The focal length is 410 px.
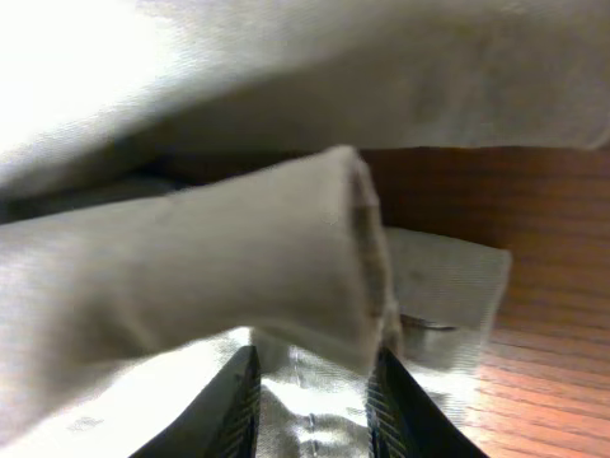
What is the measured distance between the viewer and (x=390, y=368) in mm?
80

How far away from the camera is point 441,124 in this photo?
0.255 ft

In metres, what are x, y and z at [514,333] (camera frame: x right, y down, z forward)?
(0.047, 0.023, 0.091)

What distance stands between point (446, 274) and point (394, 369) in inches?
0.85

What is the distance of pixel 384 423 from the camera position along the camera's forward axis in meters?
0.076

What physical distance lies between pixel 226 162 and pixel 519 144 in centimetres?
6.0

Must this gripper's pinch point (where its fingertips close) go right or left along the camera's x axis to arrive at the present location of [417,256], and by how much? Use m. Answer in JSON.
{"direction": "right", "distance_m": 0.021}

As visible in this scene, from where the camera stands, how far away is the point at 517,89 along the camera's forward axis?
2.82 inches

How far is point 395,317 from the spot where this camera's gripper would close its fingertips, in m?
0.024

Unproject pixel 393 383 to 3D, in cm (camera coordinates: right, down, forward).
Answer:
(1.6, 2.8, 7.4)

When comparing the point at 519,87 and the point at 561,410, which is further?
the point at 561,410

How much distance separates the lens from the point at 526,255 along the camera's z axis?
0.084 metres

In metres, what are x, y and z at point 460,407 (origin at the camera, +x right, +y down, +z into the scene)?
(0.037, 0.043, 0.097)

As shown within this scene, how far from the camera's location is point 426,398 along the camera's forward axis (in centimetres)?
6.9

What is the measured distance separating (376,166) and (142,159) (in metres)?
0.051

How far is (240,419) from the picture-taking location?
74 millimetres

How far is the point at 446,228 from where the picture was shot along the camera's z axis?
0.283 ft

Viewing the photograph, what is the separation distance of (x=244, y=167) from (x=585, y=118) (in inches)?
2.63

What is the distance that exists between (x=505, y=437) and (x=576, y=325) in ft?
0.117

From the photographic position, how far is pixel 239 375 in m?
0.076

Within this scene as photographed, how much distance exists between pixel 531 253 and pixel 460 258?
15 mm

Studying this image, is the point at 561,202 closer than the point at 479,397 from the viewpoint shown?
Yes

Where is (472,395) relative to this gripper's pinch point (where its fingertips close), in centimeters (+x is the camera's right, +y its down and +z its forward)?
(3.8, 0.5, 0.1)
